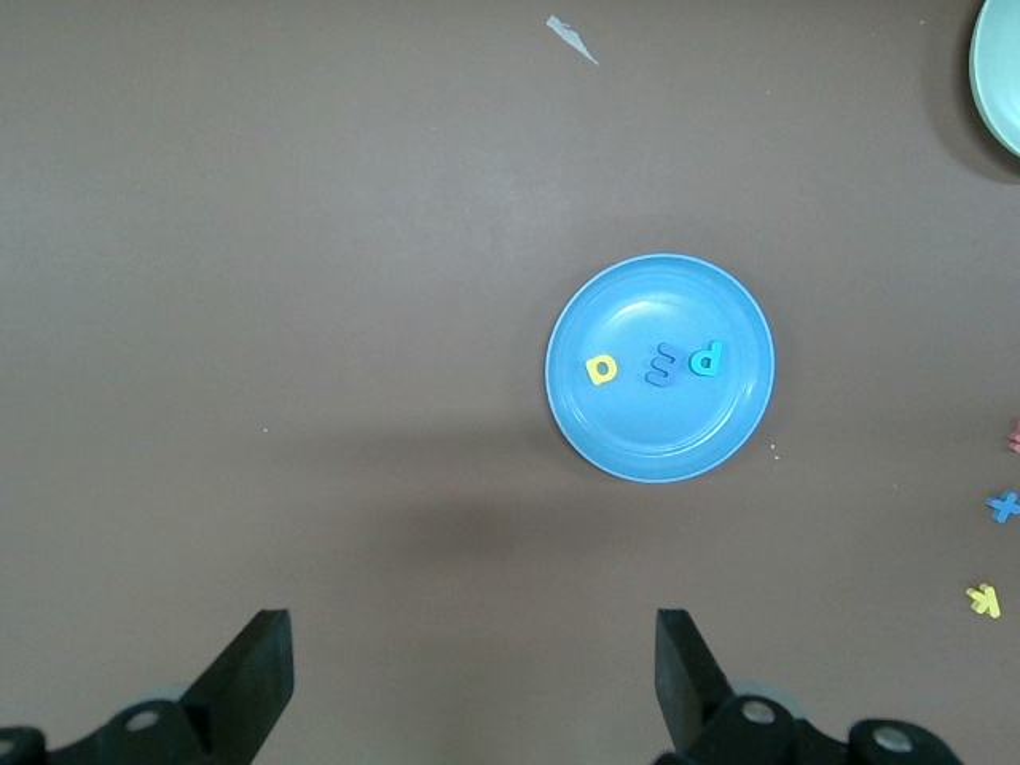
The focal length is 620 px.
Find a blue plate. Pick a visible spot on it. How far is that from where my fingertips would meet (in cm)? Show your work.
Where the fingertips would meet: at (476, 623), depth ≈ 16.4 cm
Blue plate: at (660, 359), depth ≈ 54.2 cm
Forward = object depth - fingertip depth = 54.2 - 16.4 = 37.8 cm
Right of the fingertips ≈ 13.8 cm
Down from the fingertips ≈ -8.9 cm
Straight-line distance = sqrt(forward^2 + right^2 + down^2) = sqrt(37.8^2 + 13.8^2 + (-8.9)^2) = 41.2 cm
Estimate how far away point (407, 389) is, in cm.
55.2
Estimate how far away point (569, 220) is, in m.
0.532
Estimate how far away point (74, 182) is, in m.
0.519
